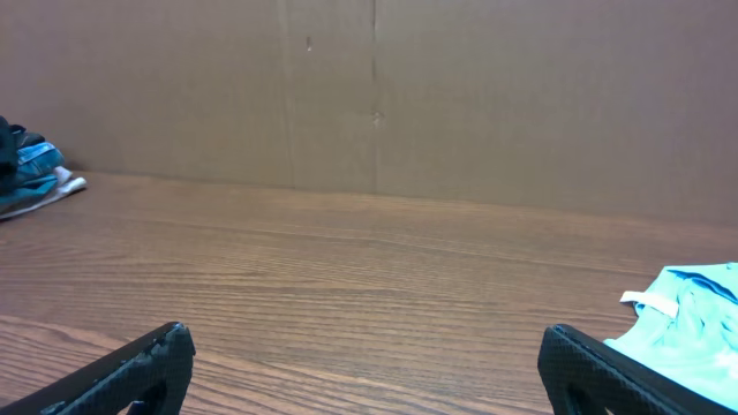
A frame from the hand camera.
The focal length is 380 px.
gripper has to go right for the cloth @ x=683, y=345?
yep

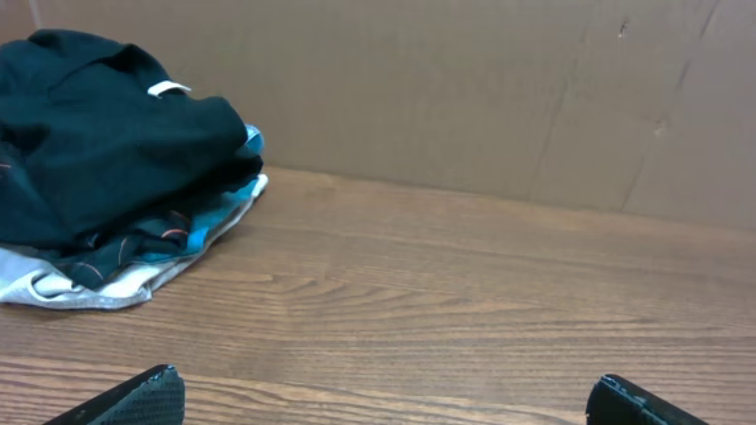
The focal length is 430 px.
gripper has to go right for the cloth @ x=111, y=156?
nope

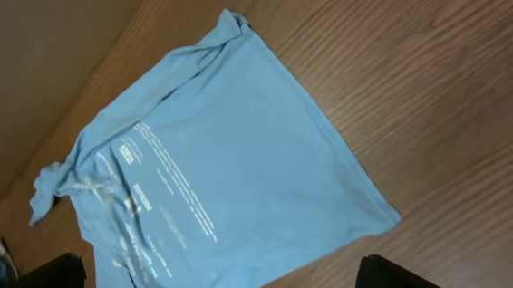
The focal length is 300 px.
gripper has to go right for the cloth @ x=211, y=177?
nope

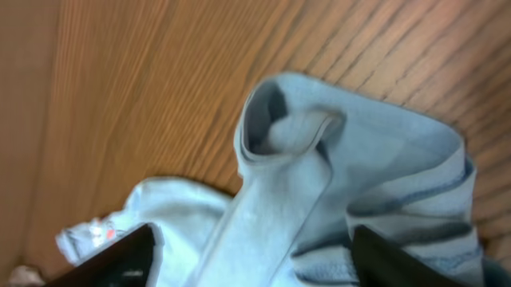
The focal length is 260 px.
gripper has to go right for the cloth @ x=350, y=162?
yep

